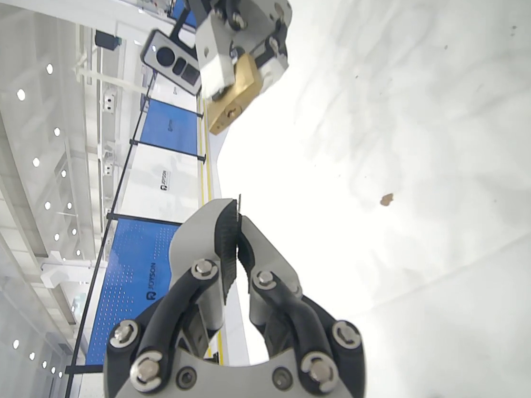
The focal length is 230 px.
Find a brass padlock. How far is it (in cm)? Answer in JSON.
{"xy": [231, 100], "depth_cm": 13.4}
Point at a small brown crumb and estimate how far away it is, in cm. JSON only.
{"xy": [385, 199], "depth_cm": 22.3}
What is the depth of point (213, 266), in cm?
8.9
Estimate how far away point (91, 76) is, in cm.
447.3
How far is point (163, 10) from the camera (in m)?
4.26
